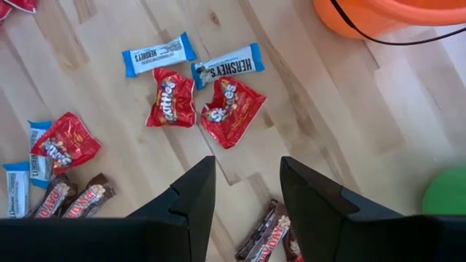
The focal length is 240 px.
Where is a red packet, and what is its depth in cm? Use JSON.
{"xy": [228, 113], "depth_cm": 28.8}
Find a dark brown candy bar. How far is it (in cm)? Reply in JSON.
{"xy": [60, 192], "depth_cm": 30.7}
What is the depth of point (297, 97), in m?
0.296
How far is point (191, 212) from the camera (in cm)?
6.0
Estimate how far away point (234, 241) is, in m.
0.313
